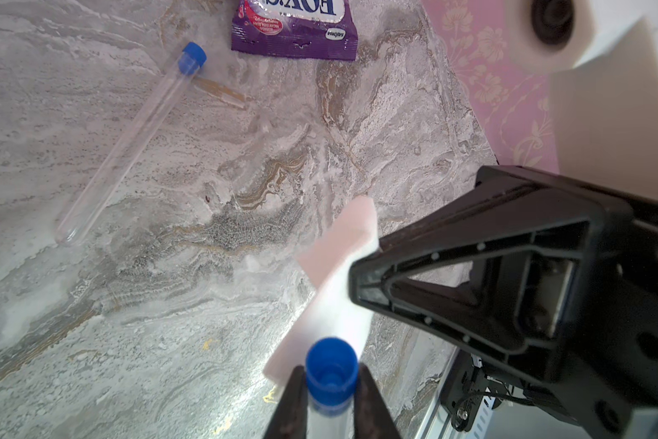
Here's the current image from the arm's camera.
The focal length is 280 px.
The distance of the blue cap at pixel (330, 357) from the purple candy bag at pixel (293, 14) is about 0.269 m.
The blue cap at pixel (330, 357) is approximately 0.015 m in width.
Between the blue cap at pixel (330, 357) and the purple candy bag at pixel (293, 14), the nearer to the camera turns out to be the blue cap.
